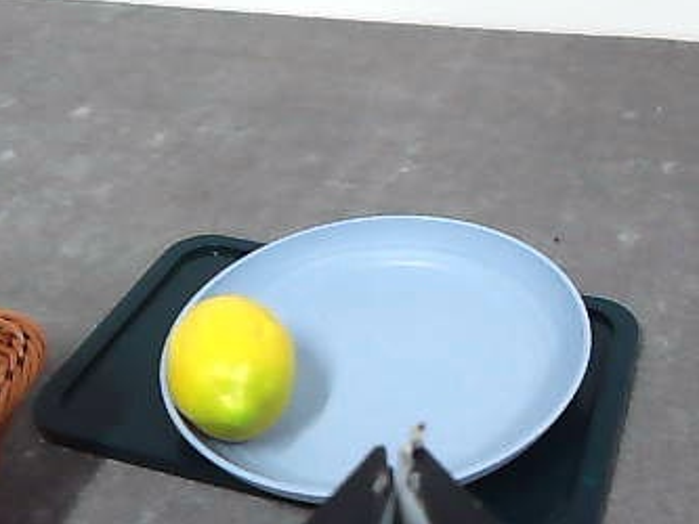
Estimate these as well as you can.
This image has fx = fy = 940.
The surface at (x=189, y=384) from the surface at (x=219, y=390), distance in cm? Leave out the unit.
1.4
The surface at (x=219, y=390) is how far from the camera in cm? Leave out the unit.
39.2
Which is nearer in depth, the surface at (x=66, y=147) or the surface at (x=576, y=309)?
surface at (x=576, y=309)
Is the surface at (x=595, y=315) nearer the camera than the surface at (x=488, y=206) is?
Yes.
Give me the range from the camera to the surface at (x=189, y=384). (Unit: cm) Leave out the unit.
39.7
